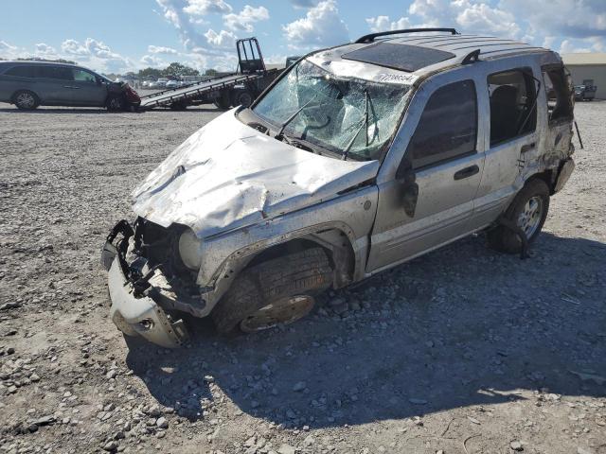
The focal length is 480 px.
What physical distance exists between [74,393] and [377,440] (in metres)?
1.76

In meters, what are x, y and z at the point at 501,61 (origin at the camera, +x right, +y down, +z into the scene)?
(1.70, -1.42, 4.12)

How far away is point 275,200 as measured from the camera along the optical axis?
2982 mm

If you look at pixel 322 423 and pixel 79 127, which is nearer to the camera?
pixel 322 423

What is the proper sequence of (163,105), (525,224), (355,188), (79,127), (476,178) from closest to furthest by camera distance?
(355,188) < (476,178) < (525,224) < (79,127) < (163,105)

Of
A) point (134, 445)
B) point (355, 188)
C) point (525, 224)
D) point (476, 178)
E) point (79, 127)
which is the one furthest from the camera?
point (79, 127)

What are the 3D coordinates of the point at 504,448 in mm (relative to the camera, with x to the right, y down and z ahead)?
(1054, 1163, 2512)

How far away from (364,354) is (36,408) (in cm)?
200

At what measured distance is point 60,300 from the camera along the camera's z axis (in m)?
3.79

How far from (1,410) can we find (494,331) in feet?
10.6

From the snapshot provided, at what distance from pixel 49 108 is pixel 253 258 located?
1725cm

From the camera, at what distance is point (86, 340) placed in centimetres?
330

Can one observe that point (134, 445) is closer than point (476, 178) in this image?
Yes

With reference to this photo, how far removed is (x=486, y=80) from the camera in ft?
13.0

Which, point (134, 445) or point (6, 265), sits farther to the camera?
point (6, 265)

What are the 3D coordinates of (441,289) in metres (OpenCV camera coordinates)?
(1.19, 0.54, 4.13)

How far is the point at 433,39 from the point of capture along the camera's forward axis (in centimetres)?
451

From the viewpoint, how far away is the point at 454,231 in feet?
13.5

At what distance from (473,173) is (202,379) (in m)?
2.63

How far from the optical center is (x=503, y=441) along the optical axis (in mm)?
2557

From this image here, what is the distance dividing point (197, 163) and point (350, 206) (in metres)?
1.21

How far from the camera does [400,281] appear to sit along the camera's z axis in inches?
166

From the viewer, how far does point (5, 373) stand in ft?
9.68
